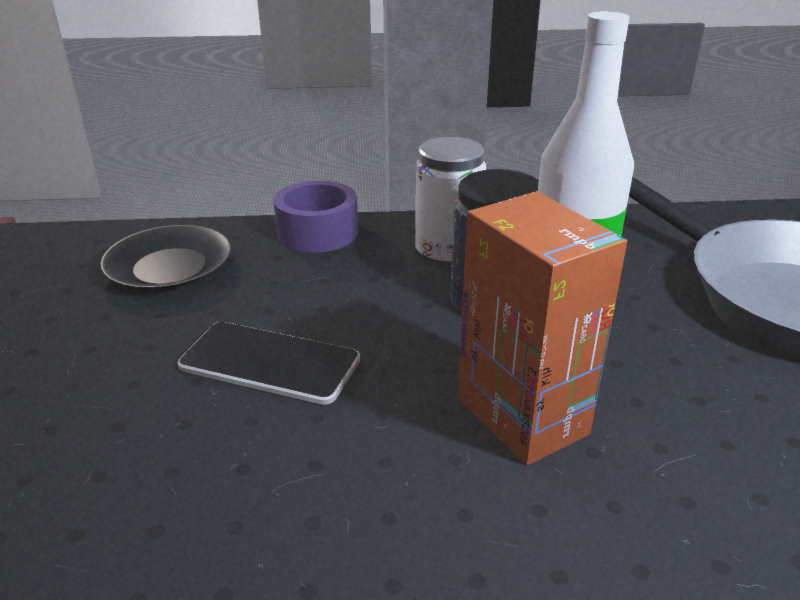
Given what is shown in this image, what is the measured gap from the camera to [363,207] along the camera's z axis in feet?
8.744

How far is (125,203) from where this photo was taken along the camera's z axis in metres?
2.700

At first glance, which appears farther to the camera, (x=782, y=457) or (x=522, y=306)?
(x=782, y=457)

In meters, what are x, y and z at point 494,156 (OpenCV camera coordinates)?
(0.406, -0.617, 3.081)

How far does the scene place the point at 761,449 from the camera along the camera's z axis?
0.577 metres

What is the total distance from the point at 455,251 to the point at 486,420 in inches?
7.43

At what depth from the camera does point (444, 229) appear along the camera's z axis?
0.799 meters

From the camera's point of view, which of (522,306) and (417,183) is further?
(417,183)

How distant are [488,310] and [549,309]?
0.231ft

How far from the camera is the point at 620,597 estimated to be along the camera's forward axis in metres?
0.466

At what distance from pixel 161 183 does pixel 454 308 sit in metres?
2.380

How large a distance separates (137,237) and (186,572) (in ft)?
1.564

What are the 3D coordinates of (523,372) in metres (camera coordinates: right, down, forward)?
(0.091, 0.053, 0.528)

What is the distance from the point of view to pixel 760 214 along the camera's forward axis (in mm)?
931

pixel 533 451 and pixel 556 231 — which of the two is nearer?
pixel 556 231

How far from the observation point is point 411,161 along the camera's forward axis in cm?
221.9

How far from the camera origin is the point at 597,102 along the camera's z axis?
0.559 m

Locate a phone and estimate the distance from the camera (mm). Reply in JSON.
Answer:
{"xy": [271, 362], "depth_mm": 661}

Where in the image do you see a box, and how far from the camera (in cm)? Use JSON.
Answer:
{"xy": [536, 321], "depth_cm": 49.6}
